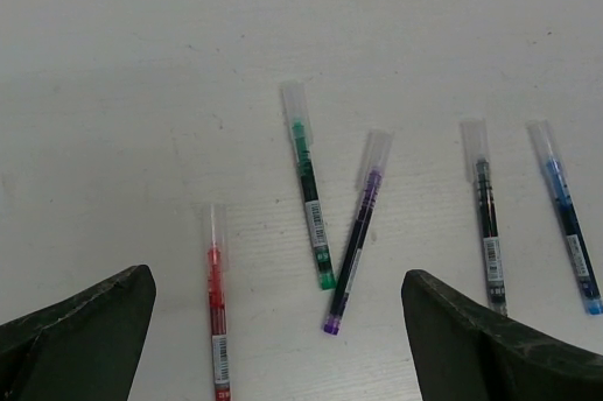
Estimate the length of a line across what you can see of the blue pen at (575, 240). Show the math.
Real size ≈ 14.3 cm
Opposite edges: (537, 121), (599, 313)
Apparent size = √((599 - 537)² + (313 - 121)²) = 202 px
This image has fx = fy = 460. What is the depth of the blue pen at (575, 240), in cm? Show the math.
Distance = focal length · real size / apparent size = 460 · 14.3 / 202 = 32.6 cm
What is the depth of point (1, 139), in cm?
29.3
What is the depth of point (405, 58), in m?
0.328
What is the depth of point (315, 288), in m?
0.303
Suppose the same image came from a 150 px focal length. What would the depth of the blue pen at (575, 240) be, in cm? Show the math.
Distance = focal length · real size / apparent size = 150 · 14.3 / 202 = 10.6 cm
